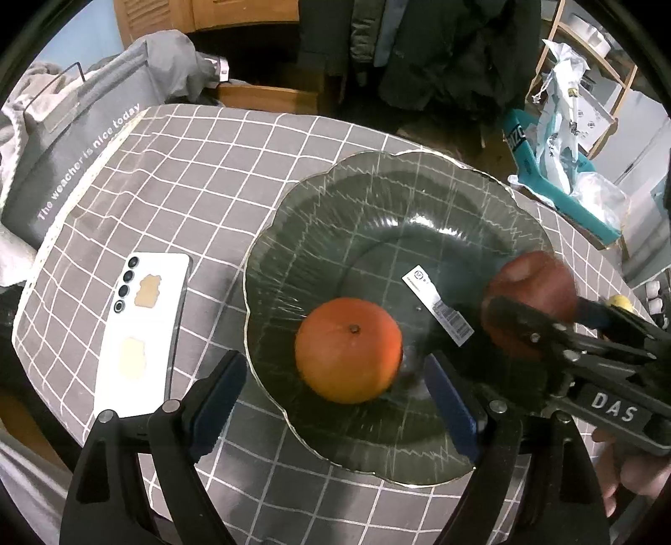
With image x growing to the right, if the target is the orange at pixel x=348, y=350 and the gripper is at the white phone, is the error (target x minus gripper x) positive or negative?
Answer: Positive
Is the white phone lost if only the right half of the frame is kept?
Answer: Yes
